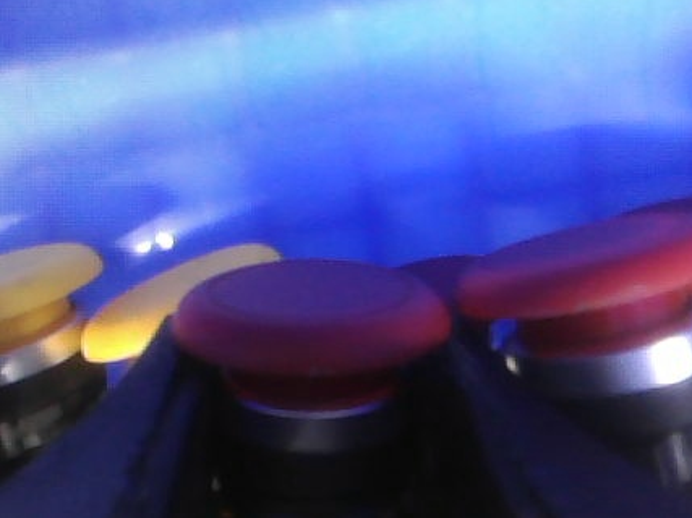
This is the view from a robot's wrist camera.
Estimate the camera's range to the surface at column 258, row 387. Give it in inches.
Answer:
4.0 in
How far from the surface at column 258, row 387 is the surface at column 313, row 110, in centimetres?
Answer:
7.0 cm
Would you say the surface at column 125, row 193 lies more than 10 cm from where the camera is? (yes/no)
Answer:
Yes
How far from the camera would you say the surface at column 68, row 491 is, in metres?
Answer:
0.073 m
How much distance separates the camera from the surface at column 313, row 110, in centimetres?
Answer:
15.5 cm
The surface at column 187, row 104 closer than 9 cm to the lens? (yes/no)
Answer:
No
